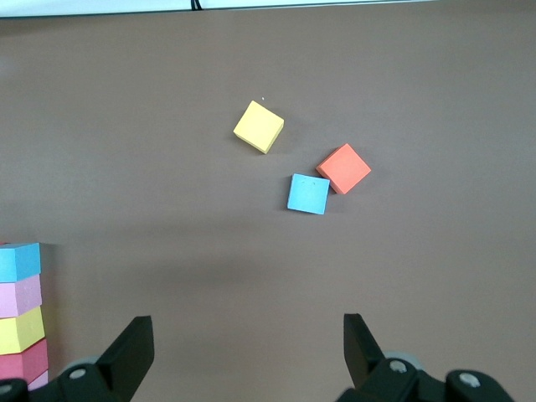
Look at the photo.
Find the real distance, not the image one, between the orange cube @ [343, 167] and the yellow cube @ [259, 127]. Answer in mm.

153 mm

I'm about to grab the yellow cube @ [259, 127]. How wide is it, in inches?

2.6 in

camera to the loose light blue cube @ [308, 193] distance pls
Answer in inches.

21.1 in

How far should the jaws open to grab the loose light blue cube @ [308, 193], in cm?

6.3 cm

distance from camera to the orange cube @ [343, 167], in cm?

53.1 cm

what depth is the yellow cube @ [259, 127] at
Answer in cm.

52.9 cm

